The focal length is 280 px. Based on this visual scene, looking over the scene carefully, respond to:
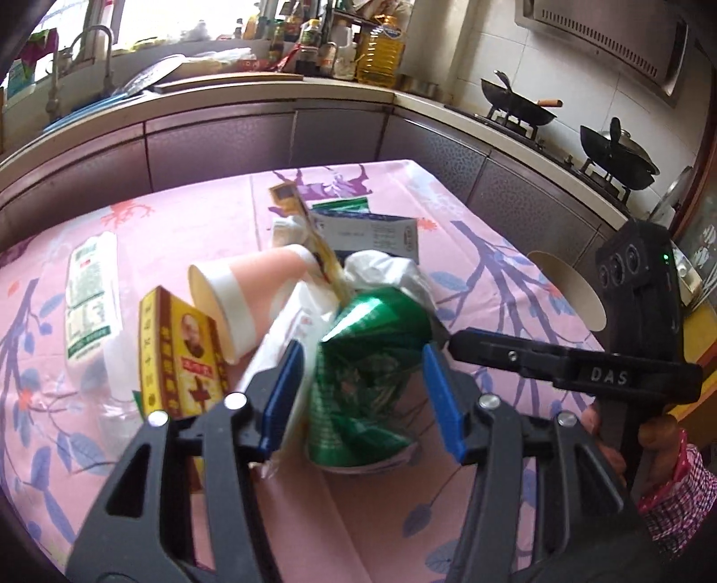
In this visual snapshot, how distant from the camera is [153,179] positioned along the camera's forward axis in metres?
0.434

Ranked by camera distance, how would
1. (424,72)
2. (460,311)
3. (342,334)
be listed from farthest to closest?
1. (424,72)
2. (460,311)
3. (342,334)

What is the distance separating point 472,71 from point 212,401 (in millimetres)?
1482

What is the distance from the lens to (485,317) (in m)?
0.265

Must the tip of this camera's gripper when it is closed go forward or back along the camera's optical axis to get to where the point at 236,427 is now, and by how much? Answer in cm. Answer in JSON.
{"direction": "back", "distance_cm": 6.6}

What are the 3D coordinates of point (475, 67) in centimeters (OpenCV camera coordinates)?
(53.2, -102.5, 92.4)

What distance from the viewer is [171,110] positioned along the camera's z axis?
14.49 inches

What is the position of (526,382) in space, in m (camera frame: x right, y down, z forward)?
(0.157, 0.094, 0.219)

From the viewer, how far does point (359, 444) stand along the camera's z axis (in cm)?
10.7

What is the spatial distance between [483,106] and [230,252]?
4.258 ft

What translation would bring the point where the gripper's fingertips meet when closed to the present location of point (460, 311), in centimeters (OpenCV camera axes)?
(9.7, -0.8, 13.2)

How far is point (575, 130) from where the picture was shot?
75.8 cm

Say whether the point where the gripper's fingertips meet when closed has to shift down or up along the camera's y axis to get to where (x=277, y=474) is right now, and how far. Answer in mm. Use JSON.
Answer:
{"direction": "down", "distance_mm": 83}

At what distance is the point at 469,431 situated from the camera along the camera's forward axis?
0.066 m

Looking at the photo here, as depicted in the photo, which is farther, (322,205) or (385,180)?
(385,180)

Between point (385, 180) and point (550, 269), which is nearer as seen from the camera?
point (385, 180)

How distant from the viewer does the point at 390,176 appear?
1.508ft

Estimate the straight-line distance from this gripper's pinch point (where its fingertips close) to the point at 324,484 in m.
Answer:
0.093

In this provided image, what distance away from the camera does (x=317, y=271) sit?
0.626ft

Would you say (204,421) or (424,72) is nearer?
(204,421)

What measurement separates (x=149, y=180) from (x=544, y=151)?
101.5 cm

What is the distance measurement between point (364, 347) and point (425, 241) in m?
0.248

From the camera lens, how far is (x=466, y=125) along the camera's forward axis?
65.8cm

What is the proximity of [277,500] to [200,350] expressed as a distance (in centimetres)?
10.6

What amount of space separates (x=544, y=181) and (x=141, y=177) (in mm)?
962

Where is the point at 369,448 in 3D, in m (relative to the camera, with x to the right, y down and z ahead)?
(0.003, 0.072, 0.106)

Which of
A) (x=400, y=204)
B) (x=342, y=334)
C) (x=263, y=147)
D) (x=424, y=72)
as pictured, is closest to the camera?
(x=342, y=334)
